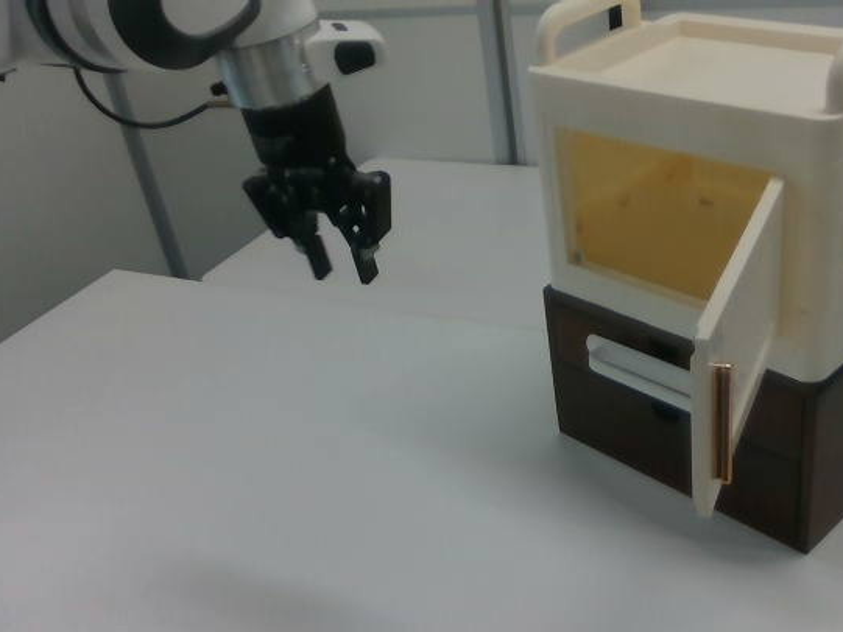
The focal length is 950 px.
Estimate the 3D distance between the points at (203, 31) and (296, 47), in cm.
9.3
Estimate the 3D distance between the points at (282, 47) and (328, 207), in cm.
14.2
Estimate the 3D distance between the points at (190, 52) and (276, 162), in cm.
13.7
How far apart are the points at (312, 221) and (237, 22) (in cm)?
22.4
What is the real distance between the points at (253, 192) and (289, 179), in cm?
4.6
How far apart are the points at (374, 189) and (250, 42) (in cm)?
14.6
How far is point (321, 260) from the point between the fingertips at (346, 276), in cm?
2.8
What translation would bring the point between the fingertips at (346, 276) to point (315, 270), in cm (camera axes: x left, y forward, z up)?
2.8, -0.3, 0.5
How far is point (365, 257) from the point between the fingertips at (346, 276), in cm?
4.2
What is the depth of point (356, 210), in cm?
81.9
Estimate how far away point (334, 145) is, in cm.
77.1
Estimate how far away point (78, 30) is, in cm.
63.6
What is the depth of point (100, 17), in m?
0.613
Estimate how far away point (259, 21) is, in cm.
69.0
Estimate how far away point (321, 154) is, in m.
0.765
